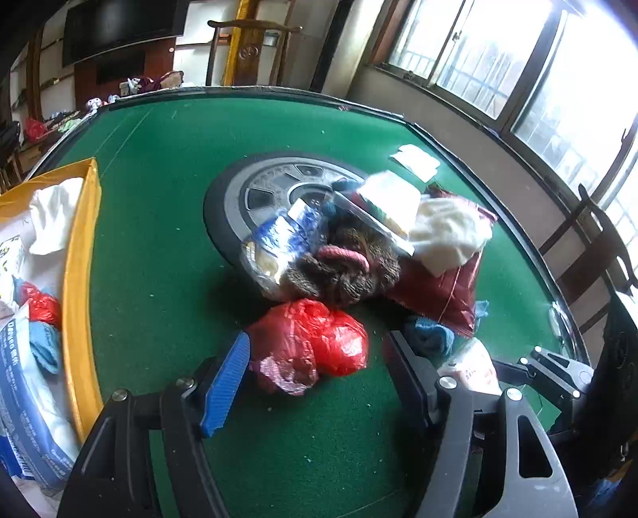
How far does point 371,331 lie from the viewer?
17.8 cm

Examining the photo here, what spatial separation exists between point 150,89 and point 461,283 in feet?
7.81

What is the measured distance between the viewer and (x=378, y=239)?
16.8 centimetres

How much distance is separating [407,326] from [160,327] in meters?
0.18

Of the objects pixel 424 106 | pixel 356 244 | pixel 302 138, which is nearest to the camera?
pixel 356 244

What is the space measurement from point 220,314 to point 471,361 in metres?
0.18

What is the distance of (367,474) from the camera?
113 mm

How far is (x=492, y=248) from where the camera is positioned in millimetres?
314

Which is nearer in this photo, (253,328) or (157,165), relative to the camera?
(253,328)

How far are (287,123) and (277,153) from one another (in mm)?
129

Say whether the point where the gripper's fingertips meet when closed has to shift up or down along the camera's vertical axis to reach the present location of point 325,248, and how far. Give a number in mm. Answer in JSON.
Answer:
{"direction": "up", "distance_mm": 49}

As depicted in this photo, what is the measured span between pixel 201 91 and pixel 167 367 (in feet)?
1.86

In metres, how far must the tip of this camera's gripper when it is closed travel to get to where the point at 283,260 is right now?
0.05

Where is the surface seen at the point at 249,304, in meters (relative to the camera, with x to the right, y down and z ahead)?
(-0.047, 0.024, 0.168)

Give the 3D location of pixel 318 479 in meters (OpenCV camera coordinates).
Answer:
(0.001, 0.124, 0.106)

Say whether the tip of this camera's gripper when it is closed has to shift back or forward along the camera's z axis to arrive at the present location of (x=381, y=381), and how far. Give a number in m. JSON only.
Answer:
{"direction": "forward", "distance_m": 0.024}

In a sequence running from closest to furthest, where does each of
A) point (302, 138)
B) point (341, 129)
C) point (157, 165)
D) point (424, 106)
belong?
1. point (157, 165)
2. point (302, 138)
3. point (341, 129)
4. point (424, 106)

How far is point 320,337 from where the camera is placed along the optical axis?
0.424 feet

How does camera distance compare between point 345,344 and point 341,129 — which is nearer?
point 345,344

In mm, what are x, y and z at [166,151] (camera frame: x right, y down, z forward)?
(-198, -158, 254)

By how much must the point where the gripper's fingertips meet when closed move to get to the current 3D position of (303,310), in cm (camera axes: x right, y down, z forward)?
(-0.7, -1.2, 0.5)

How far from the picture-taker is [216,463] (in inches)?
3.90

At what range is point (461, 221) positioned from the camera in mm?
173

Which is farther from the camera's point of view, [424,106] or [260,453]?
[424,106]

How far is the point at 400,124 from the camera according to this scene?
1.941 ft

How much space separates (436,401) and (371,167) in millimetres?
343

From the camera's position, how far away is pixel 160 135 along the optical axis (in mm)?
277
